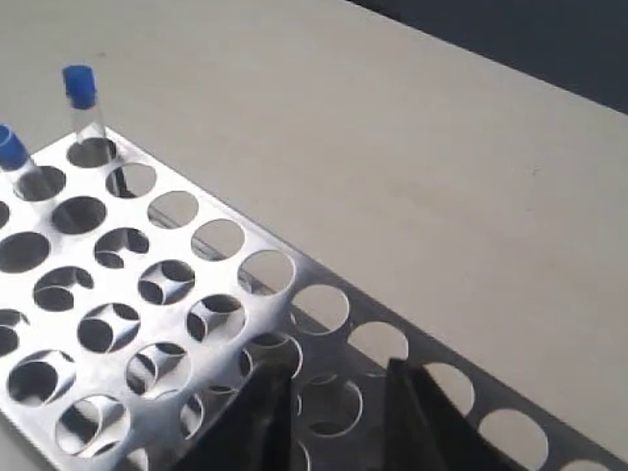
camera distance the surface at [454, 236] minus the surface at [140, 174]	84 millimetres
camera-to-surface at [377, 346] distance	323 millimetres
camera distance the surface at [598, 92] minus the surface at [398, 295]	417 millimetres
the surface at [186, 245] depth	254 millimetres
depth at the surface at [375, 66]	491 millimetres
